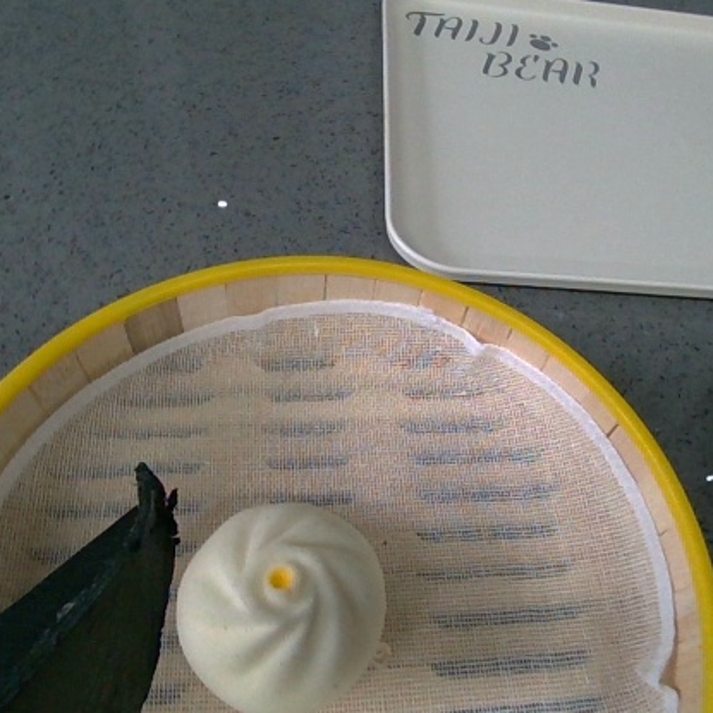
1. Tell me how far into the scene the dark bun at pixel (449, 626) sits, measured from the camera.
I'd need a view that shows the dark bun, and this one doesn't.
